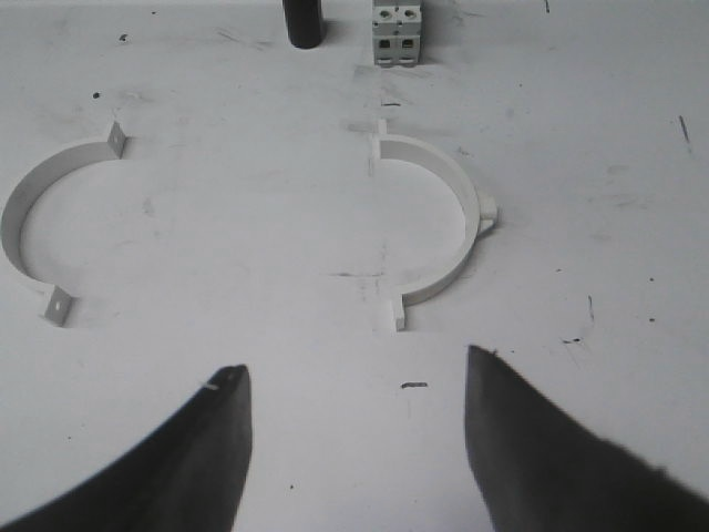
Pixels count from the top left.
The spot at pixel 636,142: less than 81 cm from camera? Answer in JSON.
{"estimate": true}

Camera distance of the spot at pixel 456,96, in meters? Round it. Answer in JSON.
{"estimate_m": 0.42}

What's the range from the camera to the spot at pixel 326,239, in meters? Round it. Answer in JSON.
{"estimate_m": 0.37}

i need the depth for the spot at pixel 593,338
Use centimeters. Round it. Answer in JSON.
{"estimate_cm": 33}

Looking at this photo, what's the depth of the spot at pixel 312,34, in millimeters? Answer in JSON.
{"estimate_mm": 441}

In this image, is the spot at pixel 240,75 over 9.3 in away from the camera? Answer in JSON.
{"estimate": true}

